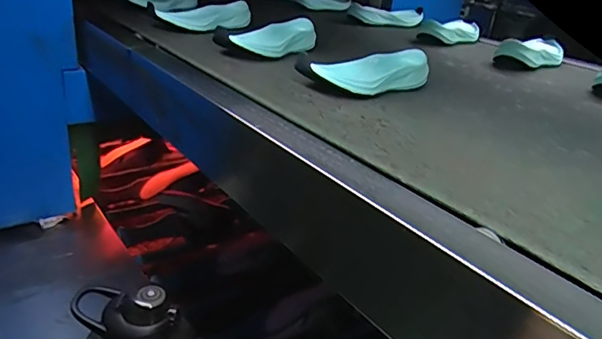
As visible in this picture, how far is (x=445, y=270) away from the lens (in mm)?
634

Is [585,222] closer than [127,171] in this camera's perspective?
Yes

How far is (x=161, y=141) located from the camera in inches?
54.35

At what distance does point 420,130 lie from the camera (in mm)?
509

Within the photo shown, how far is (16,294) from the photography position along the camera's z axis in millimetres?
830

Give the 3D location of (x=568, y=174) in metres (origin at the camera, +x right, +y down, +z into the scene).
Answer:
(0.244, 0.005, 0.447)

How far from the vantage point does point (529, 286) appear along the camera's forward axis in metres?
0.279

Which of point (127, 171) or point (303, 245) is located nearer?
point (303, 245)

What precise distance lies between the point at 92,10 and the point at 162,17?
189 millimetres

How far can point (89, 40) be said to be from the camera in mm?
825

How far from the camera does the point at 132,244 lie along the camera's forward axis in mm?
1144

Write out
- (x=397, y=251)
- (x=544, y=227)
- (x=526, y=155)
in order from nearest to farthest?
(x=544, y=227) → (x=526, y=155) → (x=397, y=251)

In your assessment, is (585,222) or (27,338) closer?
(585,222)

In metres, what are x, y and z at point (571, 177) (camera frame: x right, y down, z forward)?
(0.243, 0.007, 0.441)

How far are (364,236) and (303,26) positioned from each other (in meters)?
0.383

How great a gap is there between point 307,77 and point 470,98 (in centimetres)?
22.2

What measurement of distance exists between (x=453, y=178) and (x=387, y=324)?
305mm

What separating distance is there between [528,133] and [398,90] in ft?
0.553

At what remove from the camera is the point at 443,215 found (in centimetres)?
33.9

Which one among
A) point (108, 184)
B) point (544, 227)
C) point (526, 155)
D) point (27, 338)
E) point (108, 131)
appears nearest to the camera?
point (544, 227)

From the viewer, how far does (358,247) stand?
2.049 feet

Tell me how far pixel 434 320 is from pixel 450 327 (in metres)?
0.022

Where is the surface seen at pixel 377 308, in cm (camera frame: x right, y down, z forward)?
(10.0, 18.3, 64.6)
